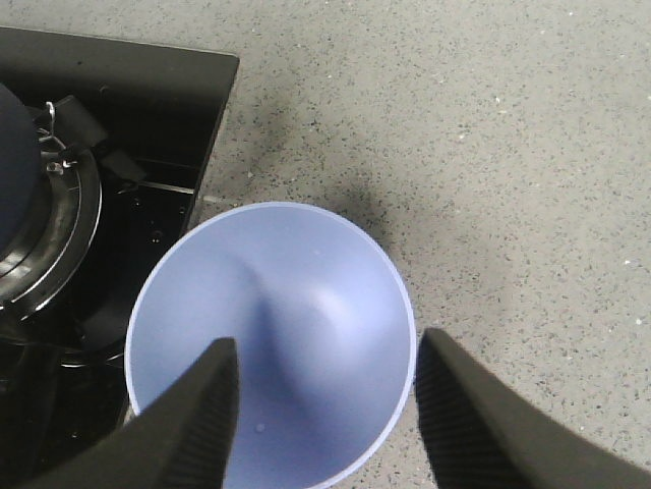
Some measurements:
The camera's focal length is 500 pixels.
> What's the distance from my viewpoint to the spot at pixel (260, 154)? No need to be exact.
37 centimetres
> Is the camera more than 60 centimetres away from the spot at pixel (9, 227)?
No
> For the spot at pixel (575, 105) and the spot at pixel (162, 455), which is farther from the camera?
The spot at pixel (575, 105)
> From the camera's point of view, which is nearer: the spot at pixel (511, 304) or the spot at pixel (456, 471)?
The spot at pixel (456, 471)
> What's the z-distance of the spot at pixel (161, 191) from the camera? No need to be exact.
36 centimetres
